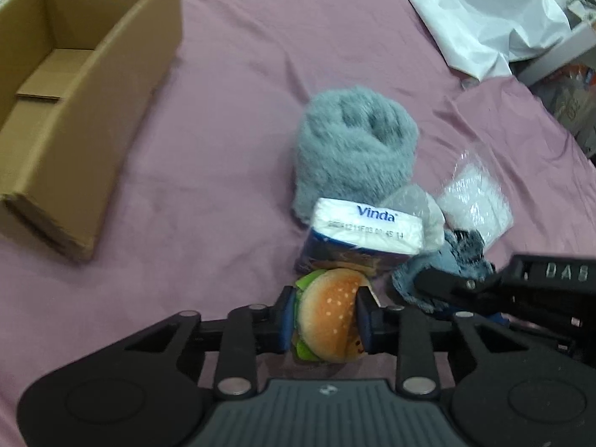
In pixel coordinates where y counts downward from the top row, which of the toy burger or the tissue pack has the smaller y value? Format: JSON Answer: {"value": "the tissue pack"}
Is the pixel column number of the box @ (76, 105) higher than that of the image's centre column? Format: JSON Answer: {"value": "no"}
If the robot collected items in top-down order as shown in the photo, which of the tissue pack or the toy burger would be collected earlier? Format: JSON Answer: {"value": "the tissue pack"}
